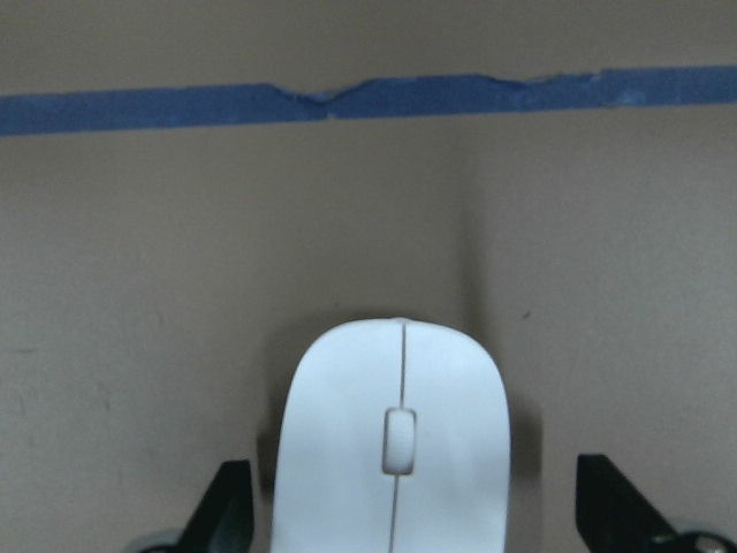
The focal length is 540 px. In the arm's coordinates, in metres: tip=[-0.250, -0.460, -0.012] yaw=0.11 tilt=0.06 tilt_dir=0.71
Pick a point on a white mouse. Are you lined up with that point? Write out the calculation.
White mouse: pixel (392, 451)
Where the gripper would land: (410, 469)
Offset right in the picture ≈ -0.007 m
Offset up in the picture ≈ 0.017 m
Picture right, in the arm's axes = (cos(yaw), sin(yaw)) = (cos(0.11), sin(0.11)) = (0.994, 0.110)
Picture up, in the arm's axes = (-sin(yaw), cos(yaw)) = (-0.110, 0.994)
Move = offset right × picture right + offset up × picture up = -0.007 × (0.994, 0.110) + 0.017 × (-0.110, 0.994) = (-0.009, 0.016) m
Goal = tip + move = (-0.250, -0.460) + (-0.009, 0.016) = (-0.259, -0.444) m
Distance to move = √((-0.009)² + 0.016²) = 0.018 m
Lined up (within 0.02 m)? 0.018 < 0.02, so yes
